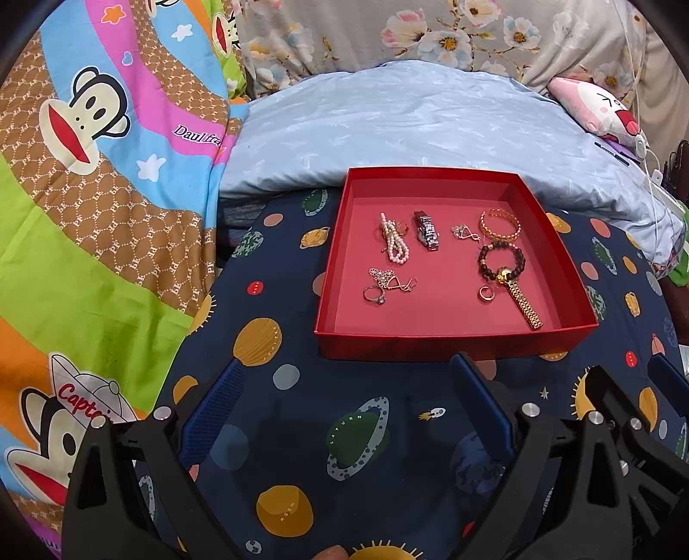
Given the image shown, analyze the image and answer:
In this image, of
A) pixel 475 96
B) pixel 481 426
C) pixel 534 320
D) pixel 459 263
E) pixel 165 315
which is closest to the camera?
pixel 481 426

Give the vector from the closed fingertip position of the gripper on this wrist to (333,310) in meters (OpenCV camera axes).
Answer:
(-0.010, -0.008, 0.104)

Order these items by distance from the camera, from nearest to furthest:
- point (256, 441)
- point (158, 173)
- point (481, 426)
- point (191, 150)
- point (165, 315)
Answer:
point (481, 426)
point (256, 441)
point (165, 315)
point (158, 173)
point (191, 150)

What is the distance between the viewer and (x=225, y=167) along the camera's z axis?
416 millimetres

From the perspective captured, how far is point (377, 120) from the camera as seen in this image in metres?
0.466

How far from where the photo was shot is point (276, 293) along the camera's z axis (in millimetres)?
278

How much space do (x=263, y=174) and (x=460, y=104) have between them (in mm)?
554

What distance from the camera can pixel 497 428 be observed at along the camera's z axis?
0.064m

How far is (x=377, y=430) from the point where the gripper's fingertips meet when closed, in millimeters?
96

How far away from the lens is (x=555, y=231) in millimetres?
214

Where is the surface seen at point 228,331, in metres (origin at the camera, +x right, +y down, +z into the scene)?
(-0.122, 0.053, 0.254)

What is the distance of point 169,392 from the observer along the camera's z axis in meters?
0.212

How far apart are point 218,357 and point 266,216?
0.226 metres

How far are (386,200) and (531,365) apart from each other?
26.9 cm

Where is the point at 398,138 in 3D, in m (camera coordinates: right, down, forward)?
(0.092, -0.242, 0.401)

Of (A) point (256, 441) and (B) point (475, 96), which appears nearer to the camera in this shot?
(A) point (256, 441)

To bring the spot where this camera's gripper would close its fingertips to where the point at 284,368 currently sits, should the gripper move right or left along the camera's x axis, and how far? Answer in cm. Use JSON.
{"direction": "left", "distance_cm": 5.3}

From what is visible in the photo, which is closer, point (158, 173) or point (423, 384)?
point (423, 384)

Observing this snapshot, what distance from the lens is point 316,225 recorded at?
34.1cm

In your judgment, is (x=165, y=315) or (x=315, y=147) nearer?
(x=165, y=315)

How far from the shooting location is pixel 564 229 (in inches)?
10.92

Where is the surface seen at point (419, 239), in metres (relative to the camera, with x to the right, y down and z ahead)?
(0.086, -0.047, 0.294)

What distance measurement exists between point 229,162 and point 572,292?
54.7 centimetres

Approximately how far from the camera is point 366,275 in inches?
10.77

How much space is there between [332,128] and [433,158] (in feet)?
0.732

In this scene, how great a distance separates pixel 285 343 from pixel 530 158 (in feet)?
1.573

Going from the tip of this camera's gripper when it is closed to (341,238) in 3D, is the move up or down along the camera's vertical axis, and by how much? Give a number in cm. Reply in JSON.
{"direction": "up", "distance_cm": 7.9}
